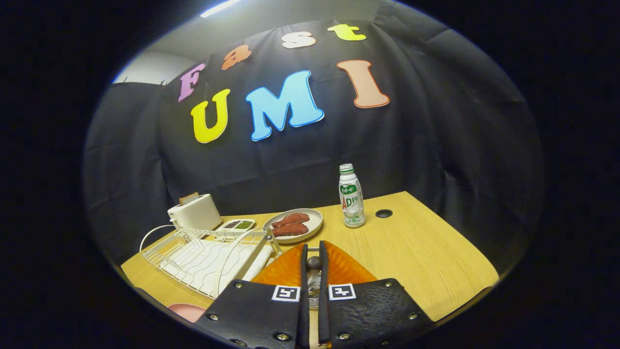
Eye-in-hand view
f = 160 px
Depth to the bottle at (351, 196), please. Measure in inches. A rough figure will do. 16 inches, roughly.
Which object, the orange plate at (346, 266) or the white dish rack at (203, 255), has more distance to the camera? The white dish rack, by depth.
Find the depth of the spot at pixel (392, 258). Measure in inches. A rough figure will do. Its depth is about 10 inches.
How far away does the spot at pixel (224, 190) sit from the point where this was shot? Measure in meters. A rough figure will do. About 0.70 meters.
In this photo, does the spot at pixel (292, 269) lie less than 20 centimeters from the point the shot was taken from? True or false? True.
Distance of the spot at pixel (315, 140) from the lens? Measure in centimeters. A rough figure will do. Looks like 60 centimeters.
